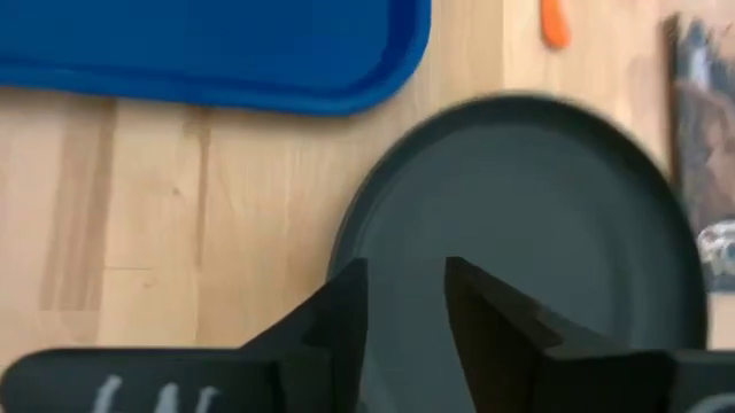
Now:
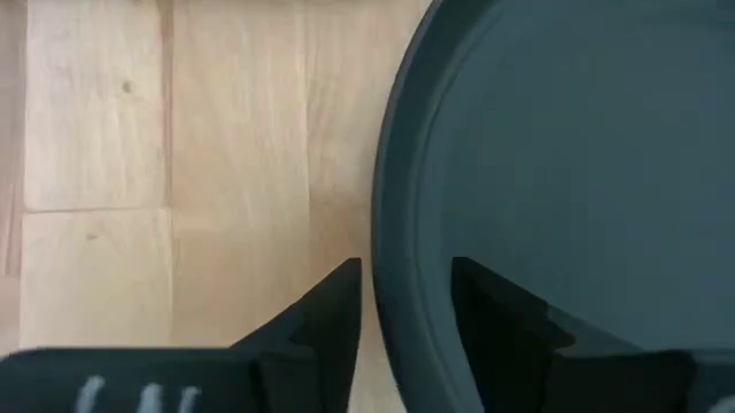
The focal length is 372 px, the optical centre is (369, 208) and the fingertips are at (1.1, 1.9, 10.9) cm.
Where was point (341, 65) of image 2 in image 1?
[314, 184]
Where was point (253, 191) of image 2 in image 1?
[251, 261]
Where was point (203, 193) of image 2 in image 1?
[220, 261]
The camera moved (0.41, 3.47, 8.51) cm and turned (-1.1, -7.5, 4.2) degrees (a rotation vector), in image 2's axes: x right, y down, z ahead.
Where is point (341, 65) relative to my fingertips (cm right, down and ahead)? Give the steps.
In image 1: (314, 184)
Lens distortion: small
Corrected for the turn = (314, 184) rotated by (1.1, 7.5, -4.2) degrees = (361, 179)
Parallax in y = 179 - 65 = 114 px
Pixels from centre = 179 - 208 = -29 px
Depth = (focal length · move down - pixels from centre · move ahead) / parallax = (372 · 3.47 - (-29) · 8.51) / 114 = (1290.84 - (-246.79)) / 114 = 1537.63 / 114 = 13.5 cm
Right of the camera = (x - centre x) · depth / focal length = (341 - 369) · 13.5 / 372 = -1.0 cm
Down from the camera = (y - centre y) · depth / focal length = (65 - 208) · 13.5 / 372 = -5.2 cm
From the fingertips = (right, down, depth) - fingertips = (-1.0, -5.2, 13.5) - (1.1, 1.9, 10.9) = (-2.1, -7.1, 2.6) cm
Would the fingertips close on that exact spot? no
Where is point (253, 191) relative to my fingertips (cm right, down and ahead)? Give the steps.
In image 1: (251, 261)
Lens distortion: small
Corrected for the turn = (251, 261) rotated by (1.1, 7.5, -4.2) degrees = (307, 259)
Parallax in y = 259 - 191 = 68 px
Pixels from centre = 259 - 208 = 51 px
Depth = (focal length · move down - pixels from centre · move ahead) / parallax = (372 · 3.47 - 51 · 8.51) / 68 = (1290.84 - 434.01) / 68 = 856.83 / 68 = 12.6 cm
Right of the camera = (x - centre x) · depth / focal length = (253 - 369) · 12.6 / 372 = -3.9 cm
Down from the camera = (y - centre y) · depth / focal length = (191 - 208) · 12.6 / 372 = -0.6 cm
From the fingertips = (right, down, depth) - fingertips = (-3.9, -0.6, 12.6) - (1.1, 1.9, 10.9) = (-5.0, -2.5, 1.7) cm
Would the fingertips close on that exact spot? no
